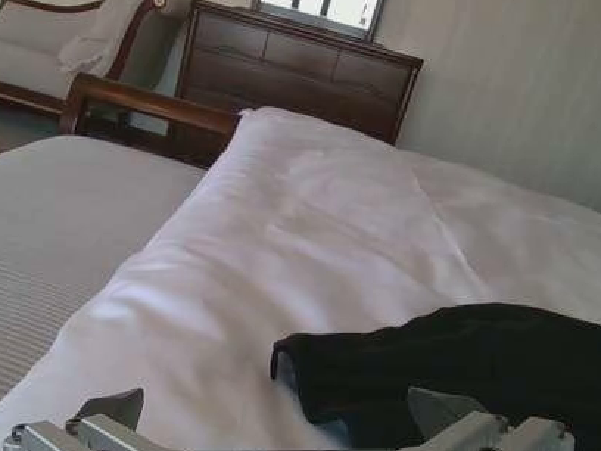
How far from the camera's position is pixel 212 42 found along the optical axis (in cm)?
291.0

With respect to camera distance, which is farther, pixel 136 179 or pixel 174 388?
pixel 136 179

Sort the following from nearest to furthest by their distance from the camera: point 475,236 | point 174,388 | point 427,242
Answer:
point 174,388 → point 427,242 → point 475,236

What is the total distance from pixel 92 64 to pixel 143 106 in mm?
1460

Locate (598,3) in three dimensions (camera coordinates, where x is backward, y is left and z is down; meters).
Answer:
(-3.285, -1.557, -1.158)

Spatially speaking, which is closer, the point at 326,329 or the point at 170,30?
the point at 326,329

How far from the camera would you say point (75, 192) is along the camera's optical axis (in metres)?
1.049

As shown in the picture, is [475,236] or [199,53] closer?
[475,236]

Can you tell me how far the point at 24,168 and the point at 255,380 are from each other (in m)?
0.950

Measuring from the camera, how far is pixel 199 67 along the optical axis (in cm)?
294.2

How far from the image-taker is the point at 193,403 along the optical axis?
27.8 centimetres

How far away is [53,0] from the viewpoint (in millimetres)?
3339

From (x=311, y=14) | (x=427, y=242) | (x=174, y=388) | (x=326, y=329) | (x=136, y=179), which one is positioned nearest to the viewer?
(x=174, y=388)

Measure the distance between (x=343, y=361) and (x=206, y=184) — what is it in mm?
511

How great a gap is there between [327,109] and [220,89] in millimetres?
552

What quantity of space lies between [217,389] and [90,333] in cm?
9.6

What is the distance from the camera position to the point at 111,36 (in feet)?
9.160

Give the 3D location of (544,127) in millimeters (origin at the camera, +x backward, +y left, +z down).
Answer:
(-3460, -1368, -546)

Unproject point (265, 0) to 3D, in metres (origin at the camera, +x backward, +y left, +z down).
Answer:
(-3.282, 0.197, -1.233)

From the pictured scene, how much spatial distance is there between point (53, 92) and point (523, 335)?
2.815 m

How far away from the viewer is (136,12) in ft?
8.643

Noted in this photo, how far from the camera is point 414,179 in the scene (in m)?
1.037

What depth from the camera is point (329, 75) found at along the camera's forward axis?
2.942 meters
